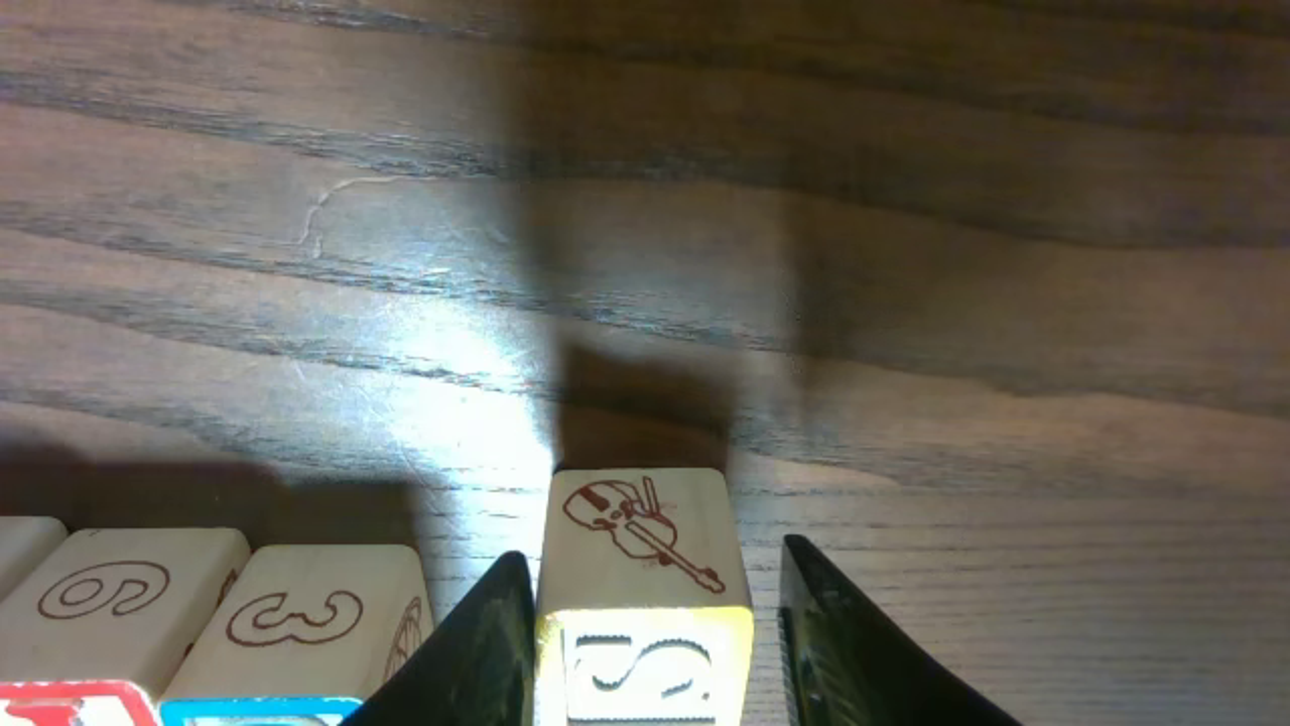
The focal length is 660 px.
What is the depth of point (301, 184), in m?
0.088
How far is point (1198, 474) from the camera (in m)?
0.118
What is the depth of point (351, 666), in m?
0.097
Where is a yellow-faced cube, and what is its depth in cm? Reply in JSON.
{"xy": [641, 583], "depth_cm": 8.9}
